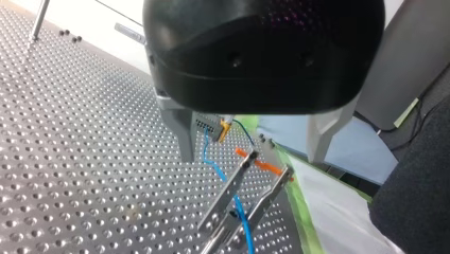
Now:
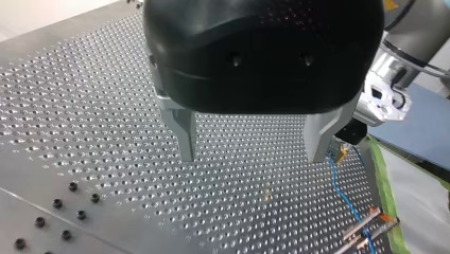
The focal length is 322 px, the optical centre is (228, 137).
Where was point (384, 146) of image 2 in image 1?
[291, 154]
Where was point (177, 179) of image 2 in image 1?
out of view
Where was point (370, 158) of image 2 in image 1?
[276, 162]
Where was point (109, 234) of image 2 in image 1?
out of view
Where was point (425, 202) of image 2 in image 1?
[343, 211]
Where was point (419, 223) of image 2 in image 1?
[341, 233]
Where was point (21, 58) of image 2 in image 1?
out of view
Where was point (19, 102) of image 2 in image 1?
out of view
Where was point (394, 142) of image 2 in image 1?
[303, 151]
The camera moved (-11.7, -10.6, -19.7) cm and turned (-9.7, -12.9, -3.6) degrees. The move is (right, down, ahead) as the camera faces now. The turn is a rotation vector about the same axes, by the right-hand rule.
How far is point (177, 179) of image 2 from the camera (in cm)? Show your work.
Match in image 1: out of view, so can't triangulate
Estimated depth ≈ 49.0 cm
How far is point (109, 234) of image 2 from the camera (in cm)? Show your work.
Match in image 1: out of view, so can't triangulate
Estimated depth ≈ 37.6 cm
